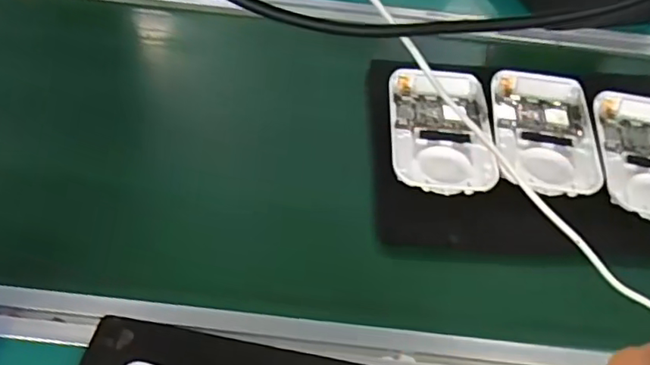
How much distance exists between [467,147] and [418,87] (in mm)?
88

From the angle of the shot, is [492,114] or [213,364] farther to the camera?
[492,114]

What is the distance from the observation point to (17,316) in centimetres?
43.8

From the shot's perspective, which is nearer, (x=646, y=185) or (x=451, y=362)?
(x=451, y=362)

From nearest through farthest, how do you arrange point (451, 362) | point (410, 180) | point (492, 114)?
point (451, 362)
point (410, 180)
point (492, 114)

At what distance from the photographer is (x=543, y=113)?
0.579 metres

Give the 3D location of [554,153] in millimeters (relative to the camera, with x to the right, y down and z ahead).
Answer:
(218, -28, 544)

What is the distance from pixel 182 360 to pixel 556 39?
581mm

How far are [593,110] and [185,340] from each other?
45.2 cm

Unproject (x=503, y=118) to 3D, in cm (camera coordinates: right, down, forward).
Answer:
(18.0, -6.5, 57.6)

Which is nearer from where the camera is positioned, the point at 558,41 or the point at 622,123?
the point at 622,123

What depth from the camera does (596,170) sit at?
529 millimetres

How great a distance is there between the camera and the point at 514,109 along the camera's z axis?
22.90 inches

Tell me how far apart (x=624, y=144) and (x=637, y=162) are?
0.073 ft

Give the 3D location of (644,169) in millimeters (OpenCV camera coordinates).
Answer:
(304, -13, 545)

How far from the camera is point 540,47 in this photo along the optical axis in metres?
0.694

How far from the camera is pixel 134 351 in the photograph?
397 millimetres

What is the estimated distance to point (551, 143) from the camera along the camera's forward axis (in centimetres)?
56.0

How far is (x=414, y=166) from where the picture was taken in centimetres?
51.4

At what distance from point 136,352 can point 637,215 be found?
1.400 ft

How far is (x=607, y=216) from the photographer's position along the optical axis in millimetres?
505

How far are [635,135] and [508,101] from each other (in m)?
0.128

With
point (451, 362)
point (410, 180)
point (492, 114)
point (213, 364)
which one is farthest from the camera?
point (492, 114)
